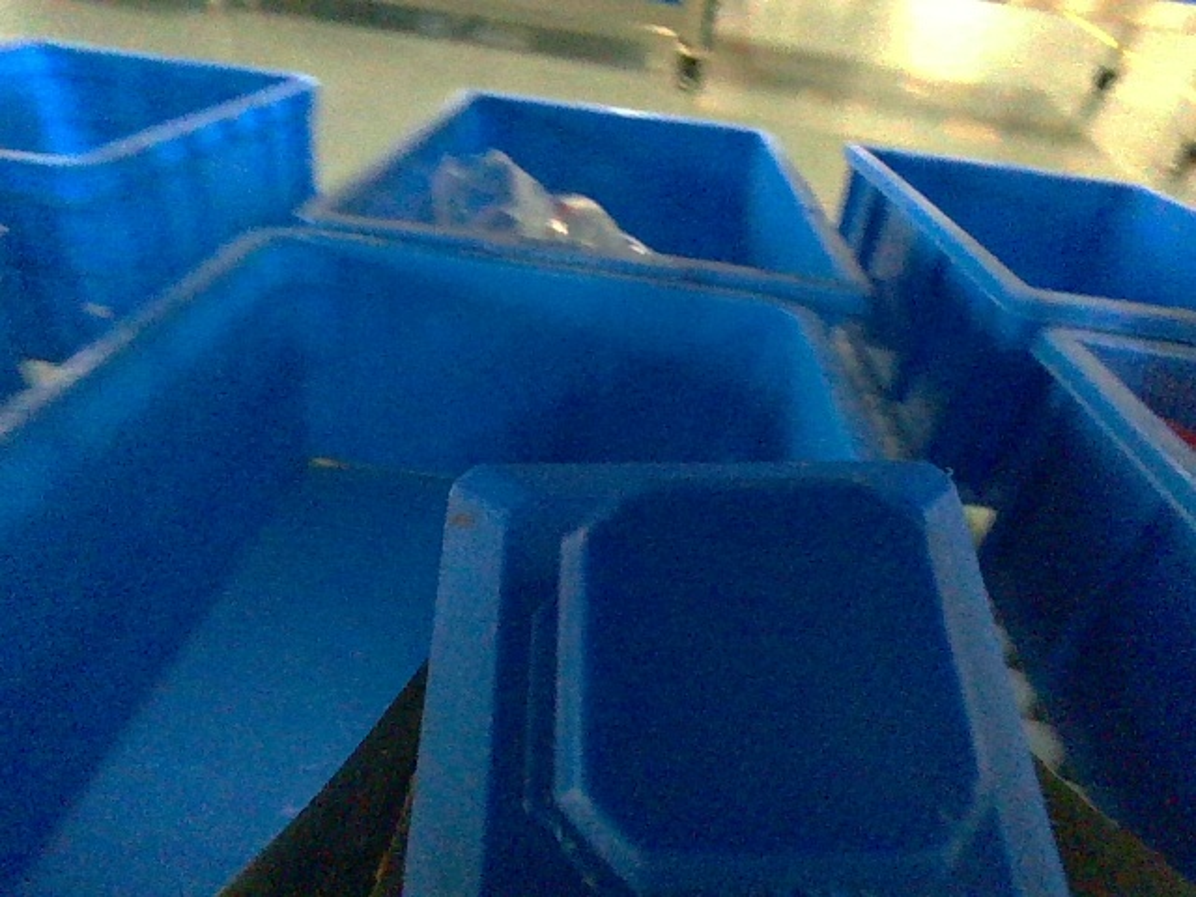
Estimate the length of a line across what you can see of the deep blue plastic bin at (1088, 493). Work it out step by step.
Physical span: about 24.9 cm
Endpoints: (1088, 335), (1088, 785)
Span in the image = 785 - 335 = 450 px
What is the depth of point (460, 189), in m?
0.687
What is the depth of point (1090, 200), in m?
0.849
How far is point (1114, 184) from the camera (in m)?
0.846
